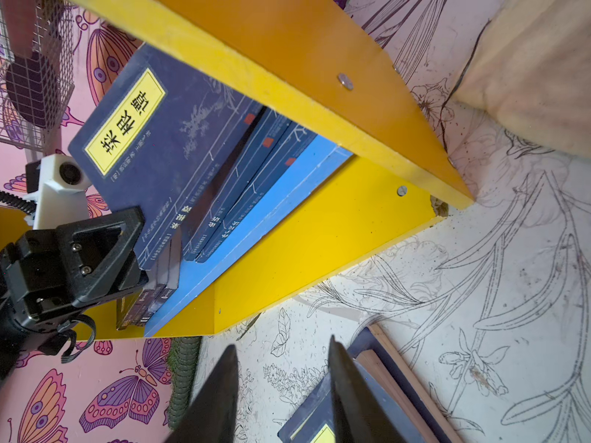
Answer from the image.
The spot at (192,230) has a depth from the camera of 22.9cm.
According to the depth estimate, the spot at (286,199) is 15.6cm from the camera.
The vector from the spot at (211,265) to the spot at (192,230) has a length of 3.5cm.
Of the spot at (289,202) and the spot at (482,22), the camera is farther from the spot at (482,22).
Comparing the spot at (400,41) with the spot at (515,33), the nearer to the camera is the spot at (515,33).
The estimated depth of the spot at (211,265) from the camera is 23.4cm.
